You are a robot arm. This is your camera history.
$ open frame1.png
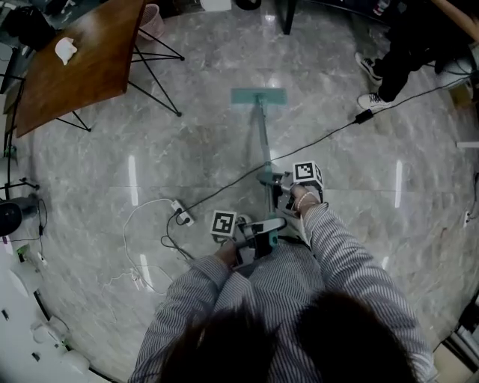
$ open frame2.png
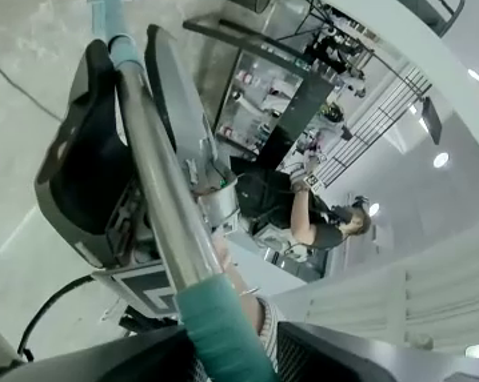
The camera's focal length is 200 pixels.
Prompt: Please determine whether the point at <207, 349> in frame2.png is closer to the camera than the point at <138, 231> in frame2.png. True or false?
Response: True.

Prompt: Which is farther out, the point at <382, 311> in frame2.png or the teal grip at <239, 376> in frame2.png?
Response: Of the pair the point at <382, 311> in frame2.png and the teal grip at <239, 376> in frame2.png, the one farther out is the point at <382, 311> in frame2.png.

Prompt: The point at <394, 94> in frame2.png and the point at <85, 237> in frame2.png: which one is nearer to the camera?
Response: Comparing how far the point at <394, 94> in frame2.png and the point at <85, 237> in frame2.png are from the camera, the nearer is the point at <85, 237> in frame2.png.

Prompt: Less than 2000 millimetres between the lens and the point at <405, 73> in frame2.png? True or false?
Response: False.

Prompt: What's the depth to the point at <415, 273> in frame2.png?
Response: The point at <415, 273> in frame2.png has a depth from the camera of 1710 millimetres.

